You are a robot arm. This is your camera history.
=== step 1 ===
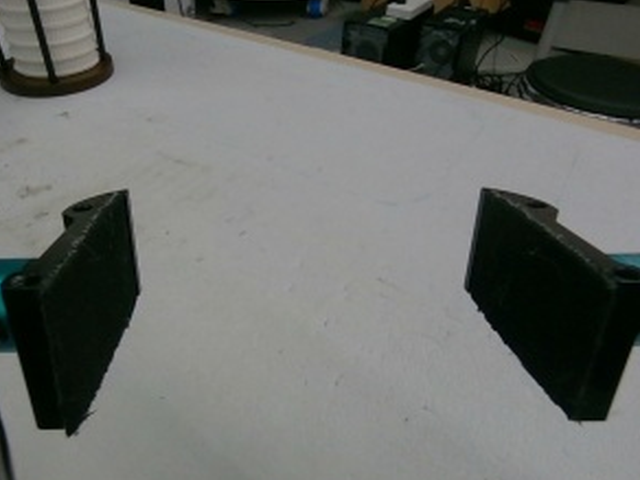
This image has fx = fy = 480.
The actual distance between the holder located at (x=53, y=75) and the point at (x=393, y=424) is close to 403 mm.
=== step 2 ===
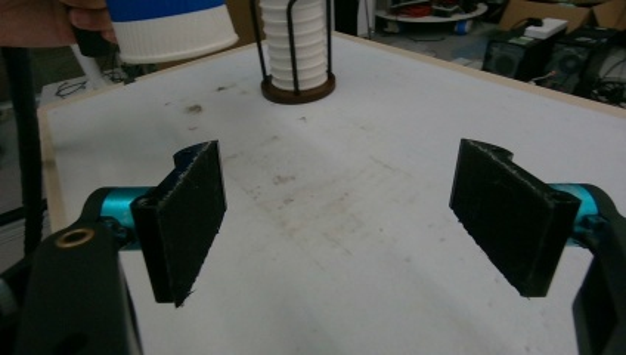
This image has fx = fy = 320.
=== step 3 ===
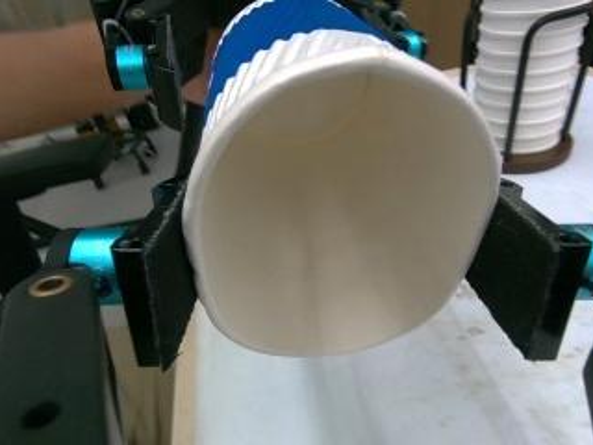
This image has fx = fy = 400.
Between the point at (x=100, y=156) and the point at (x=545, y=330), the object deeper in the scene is the point at (x=100, y=156).
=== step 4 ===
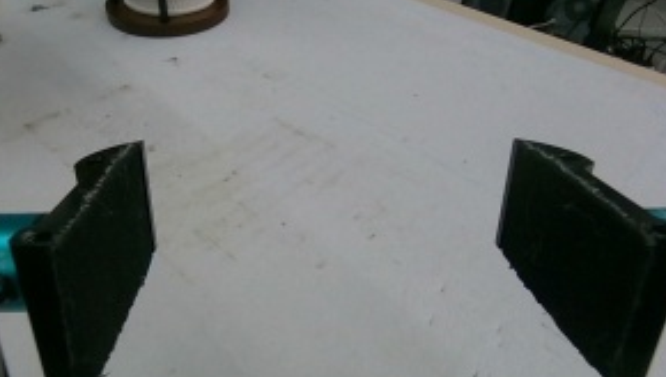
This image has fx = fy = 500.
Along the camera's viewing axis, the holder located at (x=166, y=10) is 395 mm out.
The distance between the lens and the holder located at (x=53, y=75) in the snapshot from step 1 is 401 mm.
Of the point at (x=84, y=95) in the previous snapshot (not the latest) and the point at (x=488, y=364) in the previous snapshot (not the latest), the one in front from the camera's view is the point at (x=488, y=364) in the previous snapshot (not the latest).
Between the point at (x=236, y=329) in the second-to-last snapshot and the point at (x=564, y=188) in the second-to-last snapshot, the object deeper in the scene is the point at (x=564, y=188) in the second-to-last snapshot.
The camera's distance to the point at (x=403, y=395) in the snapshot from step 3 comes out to 206 mm.
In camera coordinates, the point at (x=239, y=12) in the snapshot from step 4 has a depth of 448 mm.
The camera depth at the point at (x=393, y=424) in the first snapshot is 197 mm.
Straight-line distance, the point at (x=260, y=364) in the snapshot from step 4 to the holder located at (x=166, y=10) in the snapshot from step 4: 312 mm.
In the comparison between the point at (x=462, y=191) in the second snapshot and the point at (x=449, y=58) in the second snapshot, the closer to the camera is the point at (x=462, y=191) in the second snapshot.
